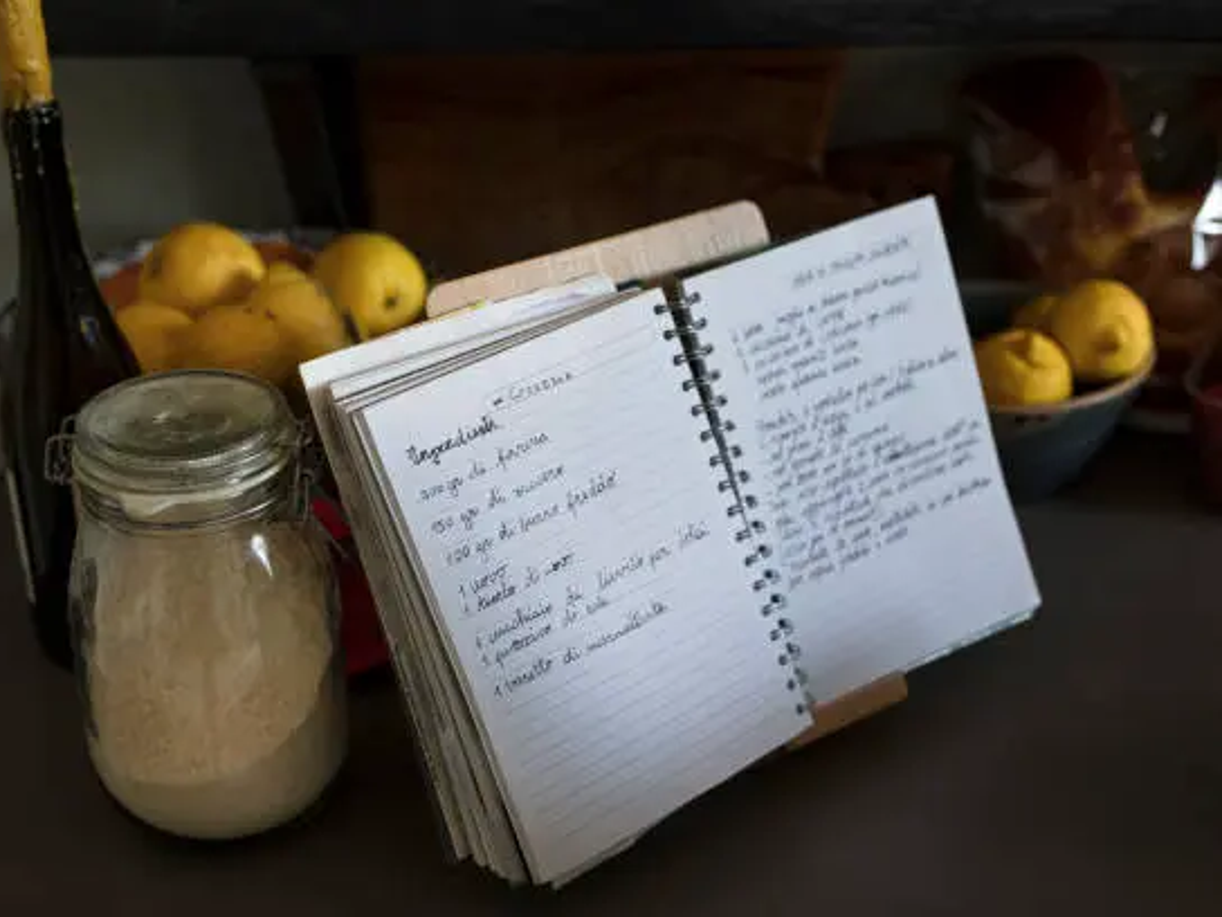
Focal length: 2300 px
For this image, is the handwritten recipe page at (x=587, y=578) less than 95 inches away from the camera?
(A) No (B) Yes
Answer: B
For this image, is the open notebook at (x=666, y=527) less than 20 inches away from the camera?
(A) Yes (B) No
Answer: B
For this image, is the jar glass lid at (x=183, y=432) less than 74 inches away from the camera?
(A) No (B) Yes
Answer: B
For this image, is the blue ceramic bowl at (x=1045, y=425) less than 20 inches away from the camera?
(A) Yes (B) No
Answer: B
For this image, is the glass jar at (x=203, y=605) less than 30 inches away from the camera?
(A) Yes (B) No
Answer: B
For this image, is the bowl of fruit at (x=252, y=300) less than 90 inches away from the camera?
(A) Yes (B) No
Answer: A
